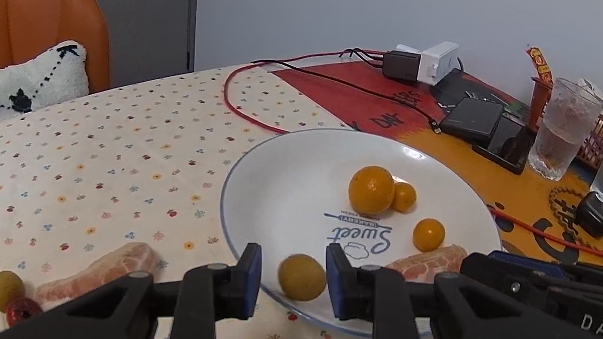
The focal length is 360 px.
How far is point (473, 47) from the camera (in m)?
0.714
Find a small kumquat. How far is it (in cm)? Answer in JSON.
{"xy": [404, 196], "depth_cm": 28.2}
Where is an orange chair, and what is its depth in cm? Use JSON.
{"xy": [12, 23], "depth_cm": 57.2}
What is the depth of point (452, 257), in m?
0.225
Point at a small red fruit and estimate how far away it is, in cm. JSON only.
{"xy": [20, 310], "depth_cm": 14.9}
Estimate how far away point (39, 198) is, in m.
0.248
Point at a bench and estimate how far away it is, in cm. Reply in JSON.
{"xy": [60, 153], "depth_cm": 30.2}
